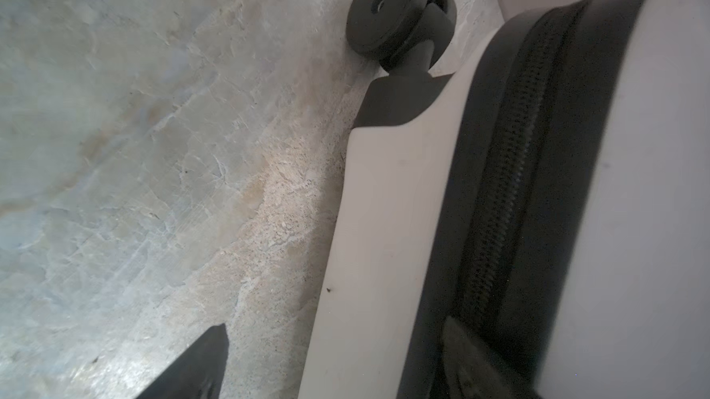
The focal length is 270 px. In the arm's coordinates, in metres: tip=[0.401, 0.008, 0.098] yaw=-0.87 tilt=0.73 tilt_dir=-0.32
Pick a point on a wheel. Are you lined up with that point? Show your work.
Wheel: pixel (385, 8)
Where the gripper would land, going straight down: (242, 260)
Gap right in the image ≈ 0.078 m
Gap up in the image ≈ 0.142 m
Image right, in the arm's axes = (cos(yaw), sin(yaw)) = (cos(-0.87), sin(-0.87)) = (0.645, -0.764)
Image up, in the arm's axes = (-sin(yaw), cos(yaw)) = (0.764, 0.645)
Move = gap right × image right + gap up × image up = 0.078 × (0.645, -0.764) + 0.142 × (0.764, 0.645) = (0.159, 0.032) m
Target = tip + move = (0.401, 0.008) + (0.159, 0.032) = (0.560, 0.040) m
Length of the move = √(0.159² + 0.032²) = 0.162 m
Lined up (within 0.02 m)? 0.162 ≥ 0.02, so no
